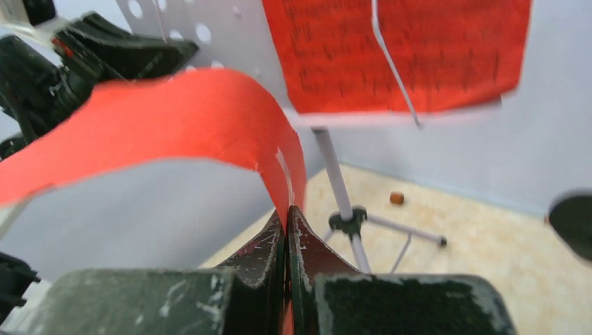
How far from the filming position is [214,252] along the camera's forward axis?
0.963 metres

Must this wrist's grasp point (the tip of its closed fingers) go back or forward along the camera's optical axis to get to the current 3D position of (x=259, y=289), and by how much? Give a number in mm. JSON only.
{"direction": "back", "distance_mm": 108}

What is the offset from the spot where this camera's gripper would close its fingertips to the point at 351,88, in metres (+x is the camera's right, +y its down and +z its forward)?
(0.057, -0.099, 0.142)

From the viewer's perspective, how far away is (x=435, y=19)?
228 mm

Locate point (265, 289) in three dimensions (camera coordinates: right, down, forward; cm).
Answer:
(-0.4, 1.6, 4.0)

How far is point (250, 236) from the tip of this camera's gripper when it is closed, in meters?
0.806

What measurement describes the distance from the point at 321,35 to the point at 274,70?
7.0cm

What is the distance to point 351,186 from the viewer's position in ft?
3.191

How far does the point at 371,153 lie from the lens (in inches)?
39.49

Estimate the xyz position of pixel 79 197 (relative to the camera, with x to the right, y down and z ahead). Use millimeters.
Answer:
(-513, 65, 706)

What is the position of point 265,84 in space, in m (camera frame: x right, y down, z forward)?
(-0.035, -0.097, 0.346)

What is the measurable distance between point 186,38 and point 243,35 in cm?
7.9

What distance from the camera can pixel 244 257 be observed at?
0.084m

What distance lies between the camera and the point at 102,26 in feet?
1.035

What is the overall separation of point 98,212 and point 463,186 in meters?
0.938

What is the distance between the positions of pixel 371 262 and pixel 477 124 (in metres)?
0.400

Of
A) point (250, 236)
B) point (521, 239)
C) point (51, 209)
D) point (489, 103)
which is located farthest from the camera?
point (250, 236)

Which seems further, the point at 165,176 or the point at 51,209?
the point at 165,176

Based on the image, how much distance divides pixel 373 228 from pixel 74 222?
2.409 ft

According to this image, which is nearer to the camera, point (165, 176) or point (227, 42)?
point (227, 42)

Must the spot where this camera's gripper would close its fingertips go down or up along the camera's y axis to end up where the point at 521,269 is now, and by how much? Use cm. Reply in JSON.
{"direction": "down", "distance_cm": 17.2}

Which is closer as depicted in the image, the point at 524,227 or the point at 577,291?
the point at 577,291

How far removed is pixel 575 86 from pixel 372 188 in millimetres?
520

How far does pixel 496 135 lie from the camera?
2.181ft

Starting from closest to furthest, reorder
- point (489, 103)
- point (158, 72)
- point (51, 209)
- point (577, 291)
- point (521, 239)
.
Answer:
point (489, 103), point (158, 72), point (577, 291), point (521, 239), point (51, 209)

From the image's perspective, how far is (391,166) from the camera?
3.161 feet

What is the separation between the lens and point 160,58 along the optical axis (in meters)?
0.323
